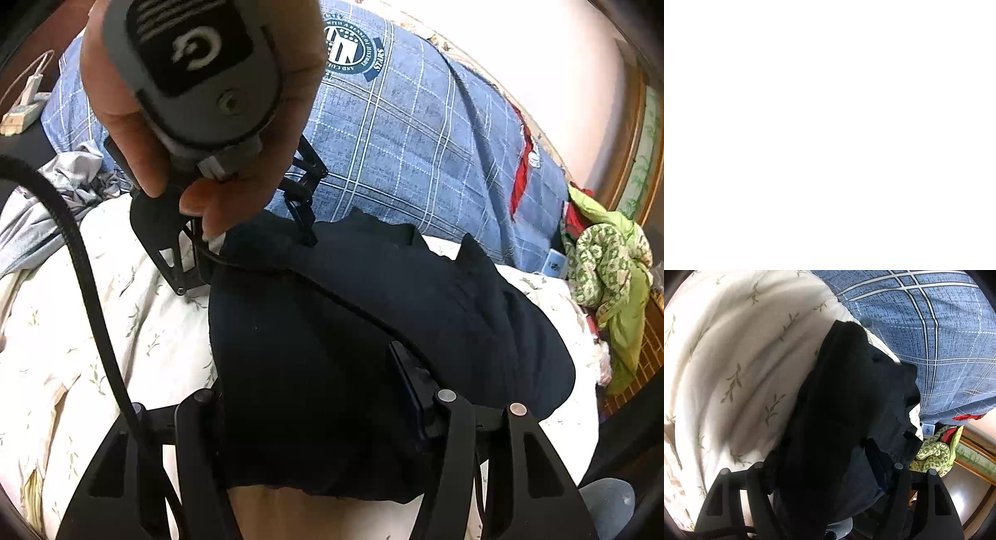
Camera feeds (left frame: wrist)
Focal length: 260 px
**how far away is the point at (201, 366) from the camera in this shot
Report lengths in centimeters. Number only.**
15

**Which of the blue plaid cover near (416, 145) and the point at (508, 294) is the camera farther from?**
blue plaid cover near (416, 145)

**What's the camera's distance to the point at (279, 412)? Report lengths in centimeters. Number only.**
12

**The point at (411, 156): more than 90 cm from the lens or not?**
no

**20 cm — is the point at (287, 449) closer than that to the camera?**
yes

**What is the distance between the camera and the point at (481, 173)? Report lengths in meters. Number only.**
0.43

